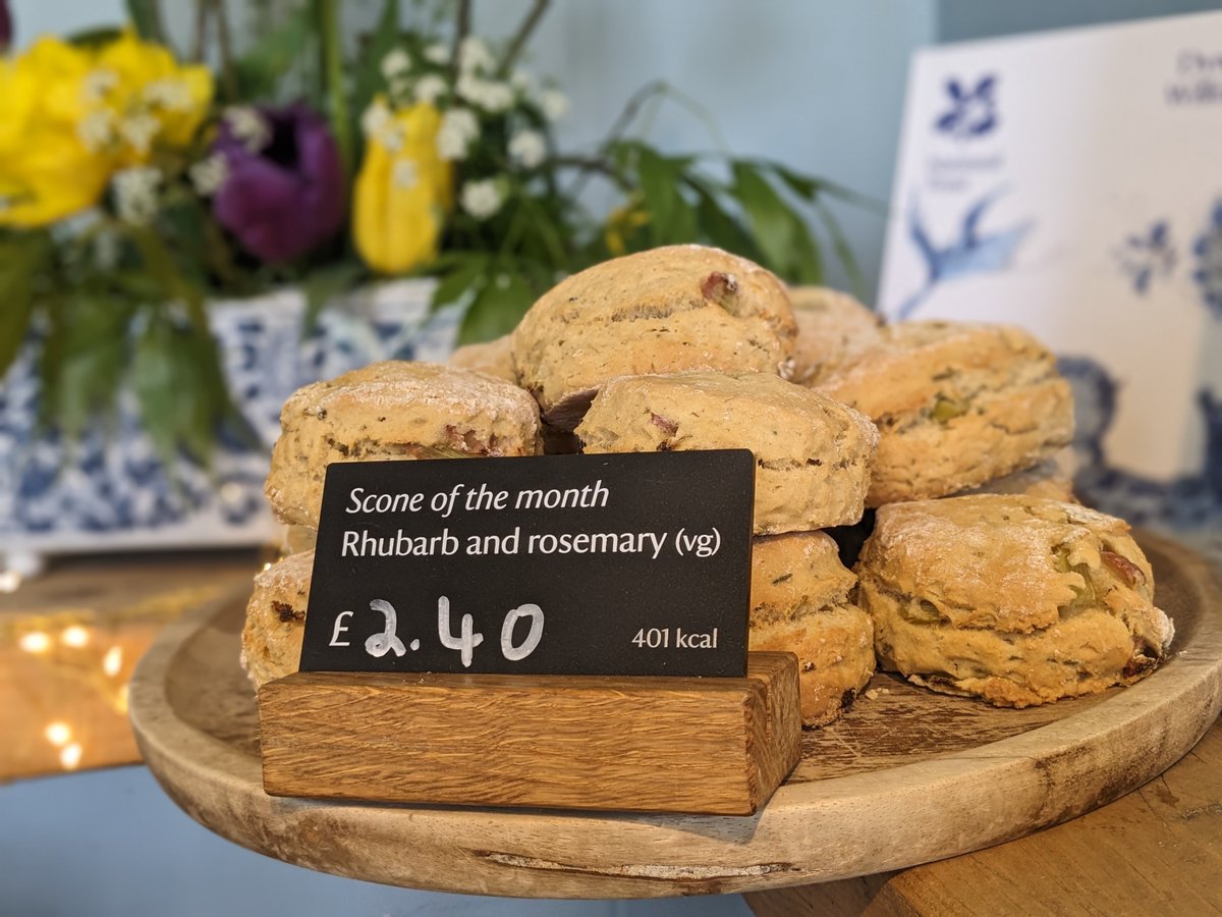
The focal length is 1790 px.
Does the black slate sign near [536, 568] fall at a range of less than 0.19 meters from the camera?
No
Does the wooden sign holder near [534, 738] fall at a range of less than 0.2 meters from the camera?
No
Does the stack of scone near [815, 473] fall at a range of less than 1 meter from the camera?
Yes
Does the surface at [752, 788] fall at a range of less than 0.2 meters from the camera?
No
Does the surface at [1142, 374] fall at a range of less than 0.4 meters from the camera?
No
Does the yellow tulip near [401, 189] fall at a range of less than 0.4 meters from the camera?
No
